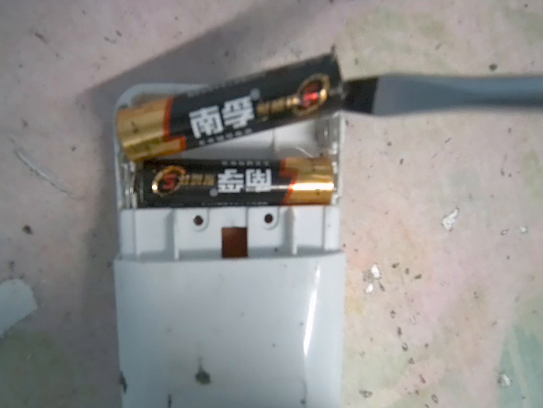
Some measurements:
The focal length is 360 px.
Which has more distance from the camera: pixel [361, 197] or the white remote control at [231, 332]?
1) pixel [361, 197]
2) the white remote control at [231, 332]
1
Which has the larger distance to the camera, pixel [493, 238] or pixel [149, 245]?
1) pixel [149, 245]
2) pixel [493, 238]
2
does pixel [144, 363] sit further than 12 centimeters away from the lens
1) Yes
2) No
2
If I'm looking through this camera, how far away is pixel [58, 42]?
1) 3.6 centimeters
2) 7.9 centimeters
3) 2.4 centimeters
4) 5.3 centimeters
2
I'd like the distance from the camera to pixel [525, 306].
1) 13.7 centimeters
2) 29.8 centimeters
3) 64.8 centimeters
1
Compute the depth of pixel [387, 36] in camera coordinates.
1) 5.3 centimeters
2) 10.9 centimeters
2
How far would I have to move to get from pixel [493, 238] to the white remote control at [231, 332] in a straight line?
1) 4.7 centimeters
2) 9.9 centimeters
2
